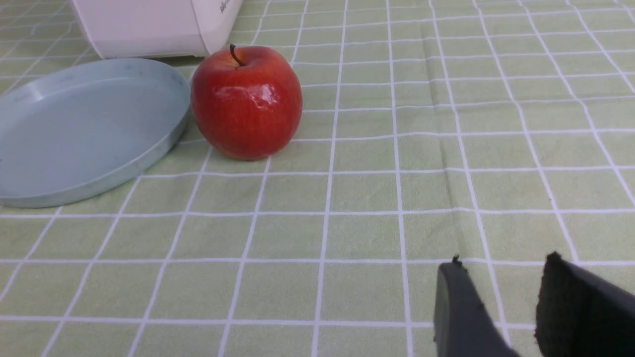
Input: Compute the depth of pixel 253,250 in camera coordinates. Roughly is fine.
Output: 0.28 m
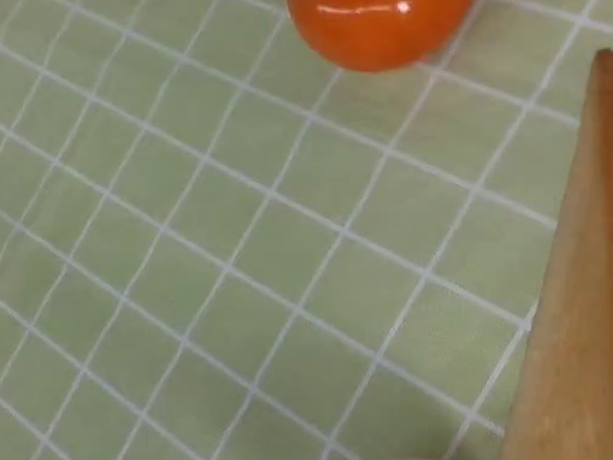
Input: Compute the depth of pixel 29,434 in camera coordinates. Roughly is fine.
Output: 0.54 m
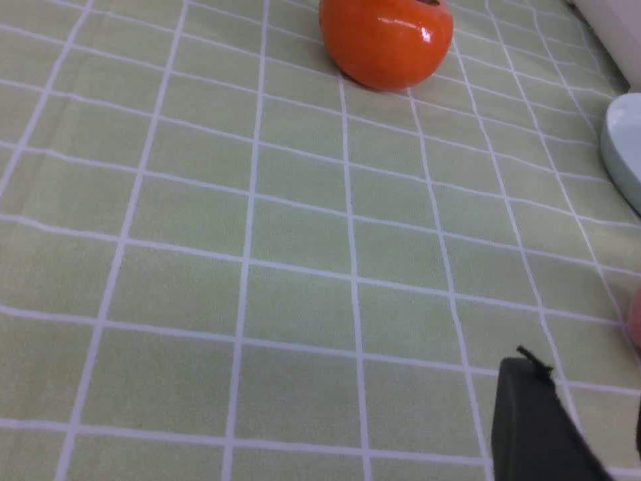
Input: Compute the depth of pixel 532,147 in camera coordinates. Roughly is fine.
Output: 0.28 m
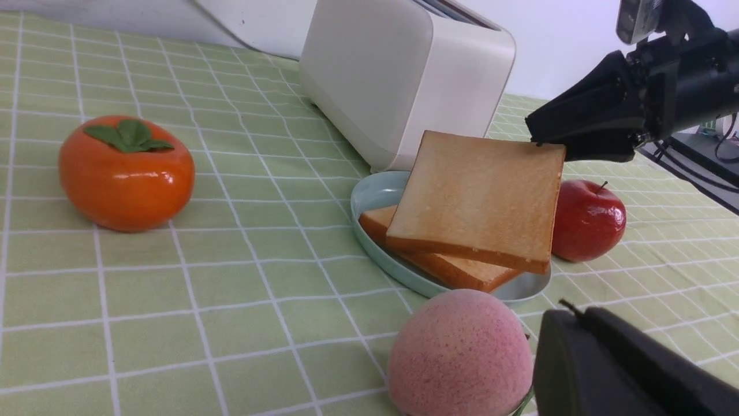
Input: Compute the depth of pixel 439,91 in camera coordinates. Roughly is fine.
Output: 0.48 m
